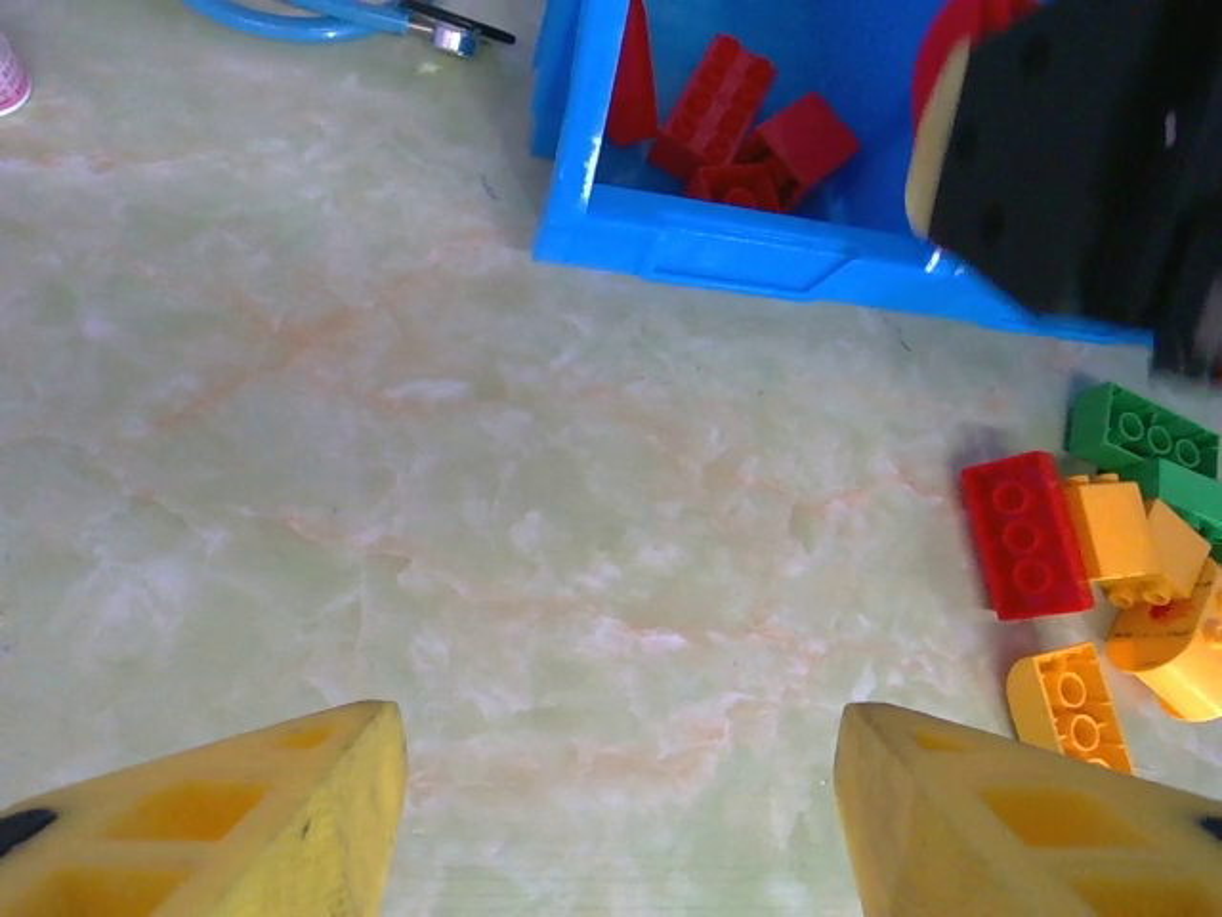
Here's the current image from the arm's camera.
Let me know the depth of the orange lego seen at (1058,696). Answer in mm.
about 285 millimetres
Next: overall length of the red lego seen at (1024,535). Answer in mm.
about 63 millimetres
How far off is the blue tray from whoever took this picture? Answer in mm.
about 246 millimetres
